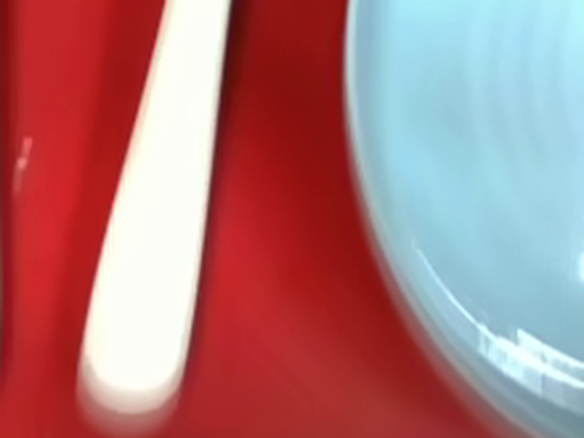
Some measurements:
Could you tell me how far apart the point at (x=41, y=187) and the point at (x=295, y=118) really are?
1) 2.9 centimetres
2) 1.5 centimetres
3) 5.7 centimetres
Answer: 3)
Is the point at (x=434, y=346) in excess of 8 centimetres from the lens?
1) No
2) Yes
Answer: 2)
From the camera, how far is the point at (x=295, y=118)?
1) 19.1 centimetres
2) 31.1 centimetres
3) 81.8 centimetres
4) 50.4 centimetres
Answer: 1)
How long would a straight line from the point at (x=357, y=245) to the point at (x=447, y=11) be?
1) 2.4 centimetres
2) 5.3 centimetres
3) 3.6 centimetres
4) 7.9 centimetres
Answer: 2)
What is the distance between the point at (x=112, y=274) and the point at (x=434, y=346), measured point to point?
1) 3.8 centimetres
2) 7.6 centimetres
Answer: 2)
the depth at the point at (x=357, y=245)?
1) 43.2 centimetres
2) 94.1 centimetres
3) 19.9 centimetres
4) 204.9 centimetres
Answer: 3)
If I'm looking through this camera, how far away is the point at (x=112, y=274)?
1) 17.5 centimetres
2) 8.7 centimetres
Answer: 1)
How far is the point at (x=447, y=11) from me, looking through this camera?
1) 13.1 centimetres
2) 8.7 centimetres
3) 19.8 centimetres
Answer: 3)
